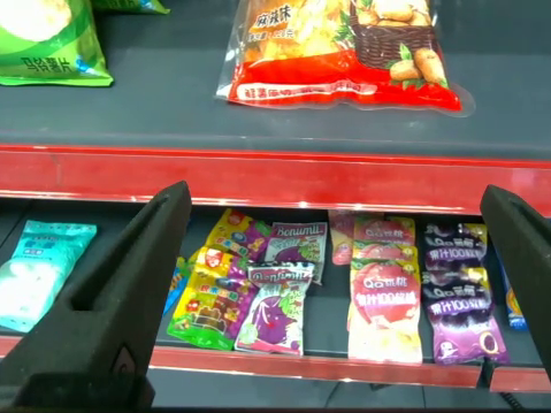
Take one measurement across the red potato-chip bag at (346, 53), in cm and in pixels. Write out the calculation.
Real span ≈ 16.4 cm
Endpoints: (228, 49), (442, 57)
Span in the image = √((442 - 228)² + (57 - 49)²) = 214 px
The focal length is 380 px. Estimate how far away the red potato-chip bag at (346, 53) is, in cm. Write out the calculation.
Depth = focal length · real span / span in the image = 380 · 16.4 / 214 = 29.1 cm
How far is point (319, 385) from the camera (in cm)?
91.5
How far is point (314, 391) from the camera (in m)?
0.910
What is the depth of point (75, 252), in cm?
67.7
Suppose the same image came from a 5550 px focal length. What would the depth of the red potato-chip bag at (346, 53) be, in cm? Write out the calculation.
Depth = focal length · real span / span in the image = 5550 · 16.4 / 214 = 425.3 cm
